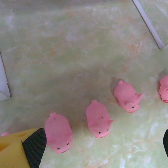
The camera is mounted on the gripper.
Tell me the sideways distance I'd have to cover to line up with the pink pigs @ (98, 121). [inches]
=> 0.3 in left, approximately.
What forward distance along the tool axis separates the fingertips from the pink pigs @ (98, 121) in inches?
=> Approx. 2.4 in.
